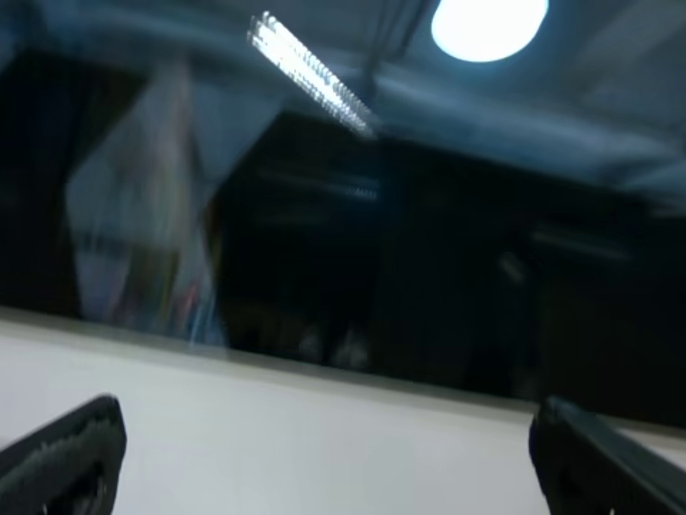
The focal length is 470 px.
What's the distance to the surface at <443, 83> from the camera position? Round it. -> 74 cm
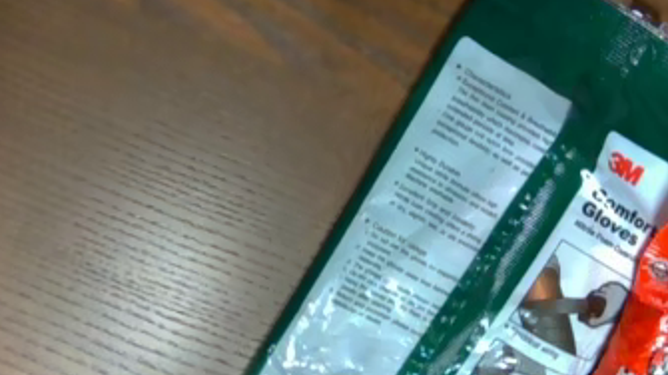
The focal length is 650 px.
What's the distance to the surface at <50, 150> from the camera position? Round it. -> 26 cm
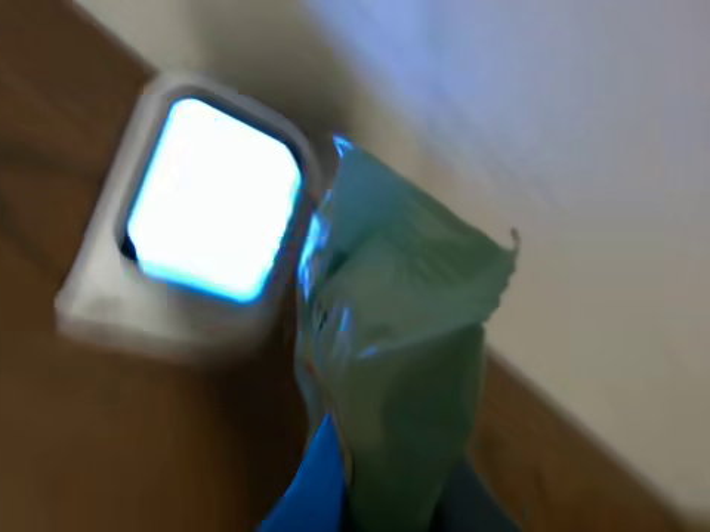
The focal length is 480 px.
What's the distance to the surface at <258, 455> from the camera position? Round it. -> 30 cm
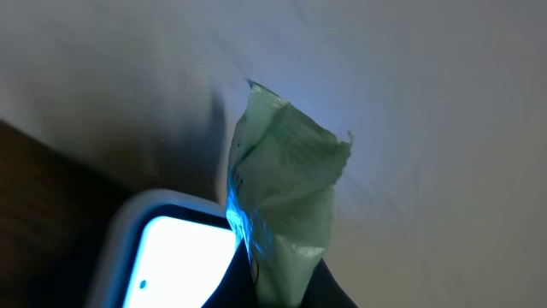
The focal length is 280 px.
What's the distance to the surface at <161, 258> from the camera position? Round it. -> 13 cm
